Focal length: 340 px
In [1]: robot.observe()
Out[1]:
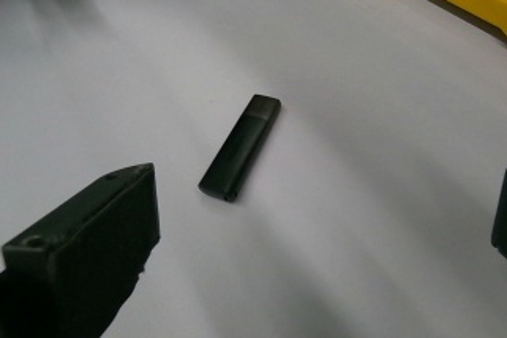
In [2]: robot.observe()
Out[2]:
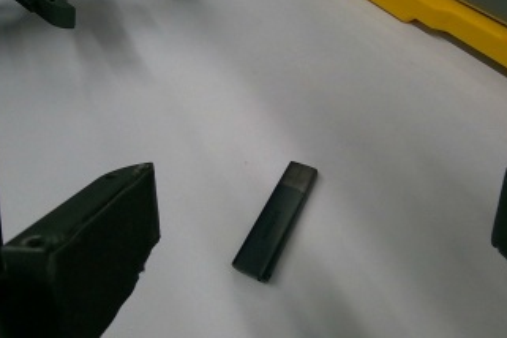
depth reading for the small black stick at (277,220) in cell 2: 16cm
